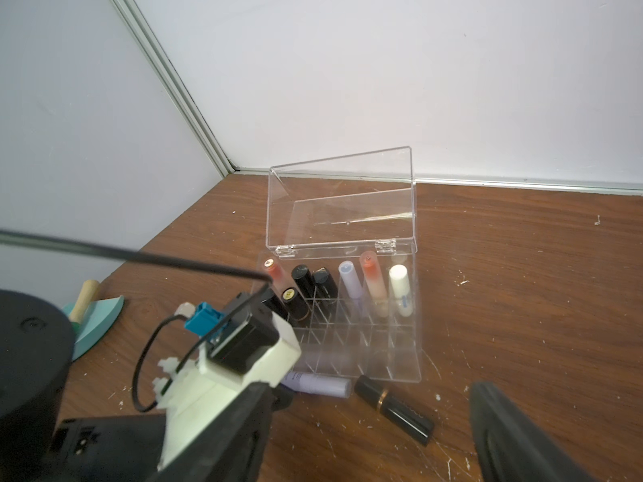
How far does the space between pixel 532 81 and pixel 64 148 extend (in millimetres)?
801

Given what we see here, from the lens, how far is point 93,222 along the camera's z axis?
620 millimetres

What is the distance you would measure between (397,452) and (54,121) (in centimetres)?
74.3

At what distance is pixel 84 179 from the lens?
602 mm

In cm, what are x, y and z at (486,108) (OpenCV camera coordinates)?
(25.2, -19.0, 38.3)

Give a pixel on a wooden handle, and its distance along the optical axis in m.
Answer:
(84, 301), 0.546 m

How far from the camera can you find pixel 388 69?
0.43 meters

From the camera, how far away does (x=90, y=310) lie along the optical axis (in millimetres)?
543

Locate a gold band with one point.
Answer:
[381, 401]

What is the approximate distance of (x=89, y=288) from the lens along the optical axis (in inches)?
22.25

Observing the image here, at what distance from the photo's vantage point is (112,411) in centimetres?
37.7

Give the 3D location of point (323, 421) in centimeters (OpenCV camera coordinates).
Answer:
(0.4, 17.3, 27.9)

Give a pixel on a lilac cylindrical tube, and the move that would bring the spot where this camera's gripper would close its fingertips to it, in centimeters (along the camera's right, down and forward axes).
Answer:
(318, 383), offset (-1.4, 9.2, 19.7)

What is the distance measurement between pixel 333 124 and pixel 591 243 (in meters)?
0.47

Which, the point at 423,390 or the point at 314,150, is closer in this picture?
the point at 423,390

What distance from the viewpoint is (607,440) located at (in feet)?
0.62

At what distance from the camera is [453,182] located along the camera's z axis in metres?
0.48

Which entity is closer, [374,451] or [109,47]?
[374,451]

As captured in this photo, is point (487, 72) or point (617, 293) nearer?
point (617, 293)

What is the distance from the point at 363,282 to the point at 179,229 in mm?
546
